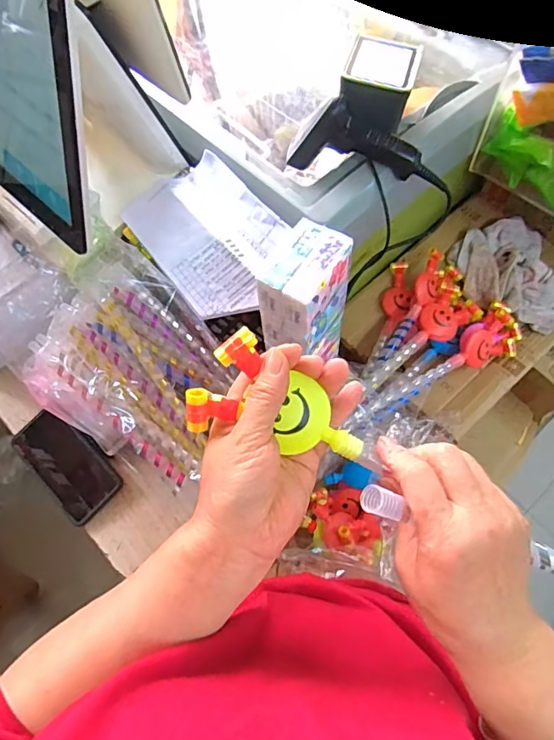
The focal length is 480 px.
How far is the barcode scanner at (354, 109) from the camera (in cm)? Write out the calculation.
Edges: (396, 41), (396, 177)
Real size parallel to the image plane ≈ 16.1 cm
Size in the image = 177 - 41 = 136 px
Depth = focal length · real size / size in the image = 480 · 16.1 / 136 = 56.8 cm
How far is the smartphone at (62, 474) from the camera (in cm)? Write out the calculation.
Edges: (33, 418), (103, 507)
Real size parallel to the image plane ≈ 13.9 cm
Size in the image = √((103 - 33)² + (507 - 418)²) = 113 px
Depth = focal length · real size / size in the image = 480 · 13.9 / 113 = 59.0 cm
